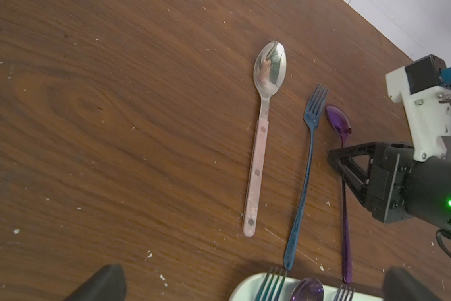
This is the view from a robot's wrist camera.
Is the fork near [313, 112] currently to the right of your hand? Yes.
Measured from the camera's view, what's the offset of the purple spoon near [336, 117] from the fork near [313, 112] in left/right, up/down and forward/back? Give it in millimeters. Use signs: + is right and up and forward. (36, -6, 10)
